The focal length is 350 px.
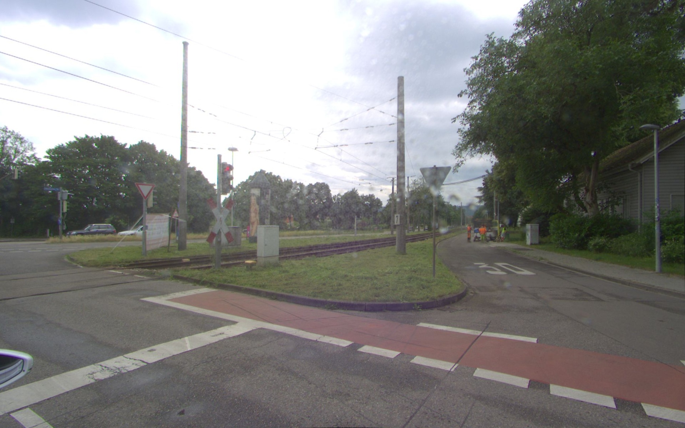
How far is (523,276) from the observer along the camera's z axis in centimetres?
1150

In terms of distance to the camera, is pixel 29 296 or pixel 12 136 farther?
pixel 12 136

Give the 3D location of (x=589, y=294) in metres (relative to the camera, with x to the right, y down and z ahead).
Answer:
(5.91, 1.70, 8.38)

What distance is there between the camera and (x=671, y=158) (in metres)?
17.8

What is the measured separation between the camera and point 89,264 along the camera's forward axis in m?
13.3

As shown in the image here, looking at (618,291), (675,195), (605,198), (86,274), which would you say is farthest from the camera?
(605,198)

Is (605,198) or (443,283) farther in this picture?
(605,198)

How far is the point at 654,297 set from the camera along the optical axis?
26.2 feet

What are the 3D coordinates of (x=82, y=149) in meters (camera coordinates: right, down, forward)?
(-35.49, -9.25, 47.65)

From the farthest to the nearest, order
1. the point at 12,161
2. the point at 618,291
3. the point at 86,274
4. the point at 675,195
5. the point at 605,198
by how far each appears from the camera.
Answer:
1. the point at 12,161
2. the point at 605,198
3. the point at 675,195
4. the point at 86,274
5. the point at 618,291

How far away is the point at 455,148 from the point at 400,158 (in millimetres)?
9089

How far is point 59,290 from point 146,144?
53436 mm

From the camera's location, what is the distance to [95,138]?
160 ft

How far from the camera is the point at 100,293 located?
7.69 meters

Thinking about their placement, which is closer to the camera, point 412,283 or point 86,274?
point 412,283

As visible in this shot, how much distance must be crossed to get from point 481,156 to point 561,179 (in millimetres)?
5049

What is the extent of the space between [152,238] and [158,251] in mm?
754

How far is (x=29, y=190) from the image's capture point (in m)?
47.1

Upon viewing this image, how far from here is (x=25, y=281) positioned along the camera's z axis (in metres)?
9.25

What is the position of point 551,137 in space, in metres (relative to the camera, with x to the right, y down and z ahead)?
(11.52, -4.40, 19.39)

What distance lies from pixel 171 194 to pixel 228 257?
43.8m

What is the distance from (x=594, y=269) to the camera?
1253 cm

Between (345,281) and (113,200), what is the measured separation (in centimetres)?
4967
